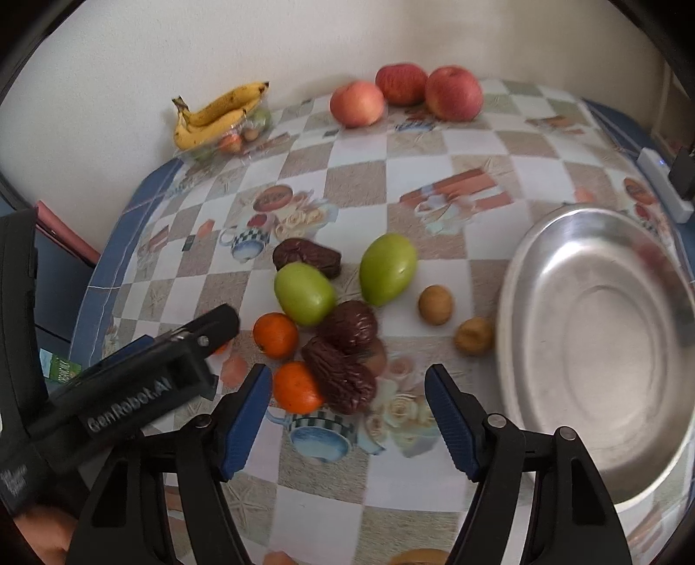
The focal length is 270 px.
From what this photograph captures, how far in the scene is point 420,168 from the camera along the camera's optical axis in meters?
0.231

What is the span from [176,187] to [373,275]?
463mm

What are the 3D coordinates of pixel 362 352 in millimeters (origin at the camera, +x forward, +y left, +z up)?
(184, -12, -38)

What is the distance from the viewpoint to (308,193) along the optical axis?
0.266 m

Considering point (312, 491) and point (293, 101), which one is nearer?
point (312, 491)

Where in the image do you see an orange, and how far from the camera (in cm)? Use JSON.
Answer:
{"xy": [298, 387], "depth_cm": 15.7}

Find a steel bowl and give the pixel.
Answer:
[604, 348]

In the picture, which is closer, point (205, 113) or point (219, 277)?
point (219, 277)

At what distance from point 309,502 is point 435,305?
0.532ft

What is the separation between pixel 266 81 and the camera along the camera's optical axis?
0.329m

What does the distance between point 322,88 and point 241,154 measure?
0.193 metres

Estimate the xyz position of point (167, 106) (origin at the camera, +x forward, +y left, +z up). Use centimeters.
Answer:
(37.9, 40.5, 43.4)

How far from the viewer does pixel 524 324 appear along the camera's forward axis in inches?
5.87

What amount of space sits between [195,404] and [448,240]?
0.264 metres

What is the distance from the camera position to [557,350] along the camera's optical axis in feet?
0.460

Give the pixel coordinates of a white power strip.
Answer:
(663, 183)

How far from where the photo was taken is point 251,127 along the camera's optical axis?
13.54 inches

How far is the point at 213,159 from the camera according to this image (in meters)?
0.403

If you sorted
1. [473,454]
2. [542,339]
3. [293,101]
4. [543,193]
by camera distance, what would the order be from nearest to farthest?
[473,454] < [542,339] < [543,193] < [293,101]

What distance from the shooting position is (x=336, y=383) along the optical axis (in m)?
0.152
